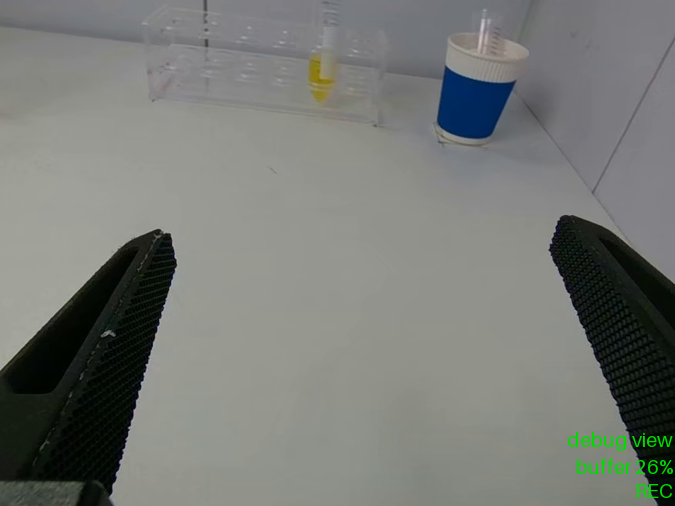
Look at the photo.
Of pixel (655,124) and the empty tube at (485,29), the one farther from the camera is the empty tube at (485,29).
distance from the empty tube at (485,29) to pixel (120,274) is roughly 49 cm
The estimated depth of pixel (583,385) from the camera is 28 cm.
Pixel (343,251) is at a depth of 35 cm.
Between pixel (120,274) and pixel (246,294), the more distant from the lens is pixel (246,294).
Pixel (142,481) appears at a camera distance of 21 cm.
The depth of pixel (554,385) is 28 cm.
